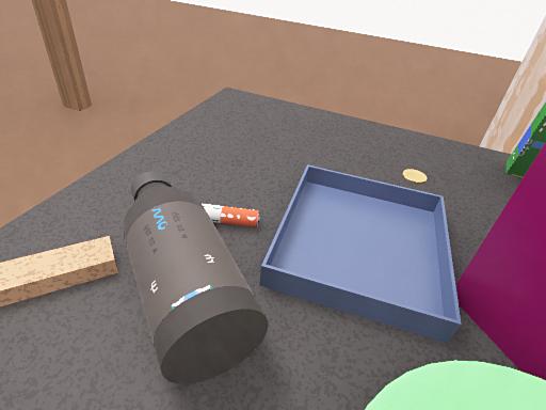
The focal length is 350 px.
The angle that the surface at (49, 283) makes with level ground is 89°.
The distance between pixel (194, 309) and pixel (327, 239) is 15 cm.
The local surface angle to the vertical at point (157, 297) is 40°.
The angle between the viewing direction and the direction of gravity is 52°.
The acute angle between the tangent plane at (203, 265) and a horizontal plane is 8°.
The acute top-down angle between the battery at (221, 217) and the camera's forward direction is 88°.
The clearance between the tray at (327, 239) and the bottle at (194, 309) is 2 cm.
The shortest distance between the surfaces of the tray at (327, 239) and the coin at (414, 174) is 5 cm.
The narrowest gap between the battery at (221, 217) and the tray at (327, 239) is 2 cm.
